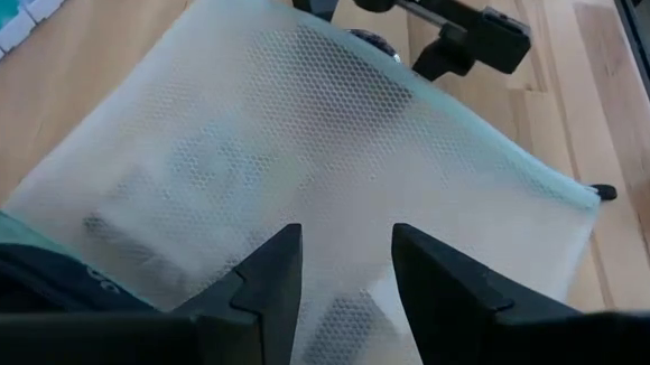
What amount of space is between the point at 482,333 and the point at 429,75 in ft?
0.65

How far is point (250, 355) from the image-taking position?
2.06 inches

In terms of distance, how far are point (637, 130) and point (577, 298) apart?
173 millimetres

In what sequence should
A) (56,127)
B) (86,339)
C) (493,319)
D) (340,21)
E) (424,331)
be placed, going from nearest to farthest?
(86,339)
(493,319)
(424,331)
(56,127)
(340,21)

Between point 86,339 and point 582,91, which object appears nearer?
point 86,339

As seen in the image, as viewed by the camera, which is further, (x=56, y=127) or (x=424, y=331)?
(x=56, y=127)

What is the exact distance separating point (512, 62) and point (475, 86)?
11.7 cm

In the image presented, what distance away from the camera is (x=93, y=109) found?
0.25m

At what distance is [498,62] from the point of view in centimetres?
20.1

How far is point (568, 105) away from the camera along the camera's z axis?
1.047 feet

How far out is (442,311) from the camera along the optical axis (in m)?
0.08

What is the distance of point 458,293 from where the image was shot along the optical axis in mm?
69

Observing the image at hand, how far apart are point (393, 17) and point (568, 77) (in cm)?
16.9

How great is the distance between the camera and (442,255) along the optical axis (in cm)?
8.3

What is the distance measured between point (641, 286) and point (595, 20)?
263 mm

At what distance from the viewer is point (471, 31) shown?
0.20 m

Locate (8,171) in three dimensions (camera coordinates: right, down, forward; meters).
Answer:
(-0.205, -0.007, 0.228)

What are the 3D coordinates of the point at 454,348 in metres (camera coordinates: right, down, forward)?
(0.025, 0.032, 0.071)

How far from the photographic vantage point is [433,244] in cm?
9.0

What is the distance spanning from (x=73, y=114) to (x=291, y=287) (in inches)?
9.70

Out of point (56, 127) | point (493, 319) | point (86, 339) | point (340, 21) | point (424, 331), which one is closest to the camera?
point (86, 339)

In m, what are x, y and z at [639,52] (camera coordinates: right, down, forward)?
(0.309, -0.129, 0.359)
